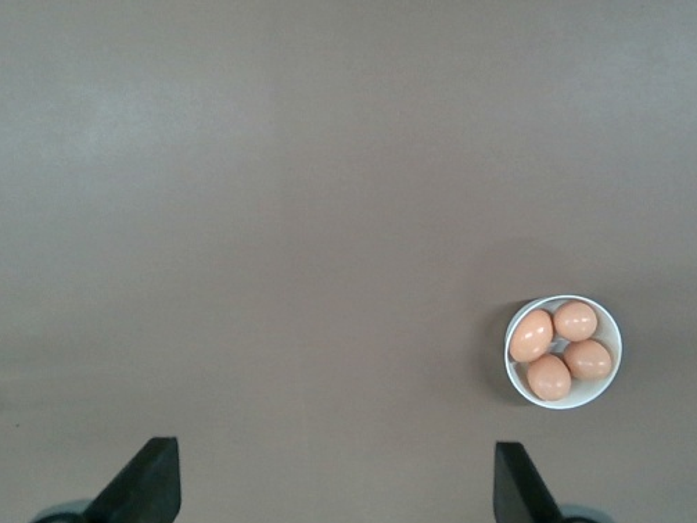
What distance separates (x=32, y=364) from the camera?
23.63 inches

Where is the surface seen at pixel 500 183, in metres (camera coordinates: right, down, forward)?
(0.159, -0.081, 0.551)

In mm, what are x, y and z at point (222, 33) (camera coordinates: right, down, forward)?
(-125, -227, 539)

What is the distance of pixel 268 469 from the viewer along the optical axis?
60.9cm

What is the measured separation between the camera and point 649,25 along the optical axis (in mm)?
520

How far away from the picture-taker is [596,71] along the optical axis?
0.53m

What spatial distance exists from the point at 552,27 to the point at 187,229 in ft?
1.40

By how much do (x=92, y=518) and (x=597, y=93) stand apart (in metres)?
0.57

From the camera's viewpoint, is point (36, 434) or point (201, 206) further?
point (36, 434)

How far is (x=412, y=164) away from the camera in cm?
55.1

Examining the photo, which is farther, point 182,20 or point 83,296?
point 83,296

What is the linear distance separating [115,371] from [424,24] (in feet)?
1.61

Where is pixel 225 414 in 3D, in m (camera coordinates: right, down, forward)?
(-0.136, 0.168, 0.601)

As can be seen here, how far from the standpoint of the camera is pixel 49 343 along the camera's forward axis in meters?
0.60

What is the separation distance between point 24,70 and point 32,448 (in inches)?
16.05

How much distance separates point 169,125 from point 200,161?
0.154ft

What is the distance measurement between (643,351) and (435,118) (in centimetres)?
34.1

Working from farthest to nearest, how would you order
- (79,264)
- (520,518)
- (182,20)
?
(79,264), (182,20), (520,518)

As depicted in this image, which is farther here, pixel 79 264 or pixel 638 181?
pixel 79 264

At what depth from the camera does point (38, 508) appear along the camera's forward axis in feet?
2.05

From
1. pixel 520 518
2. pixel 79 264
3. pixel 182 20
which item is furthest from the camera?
pixel 79 264

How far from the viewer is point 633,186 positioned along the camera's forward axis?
1.788ft

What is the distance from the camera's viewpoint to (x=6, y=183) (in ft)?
1.87
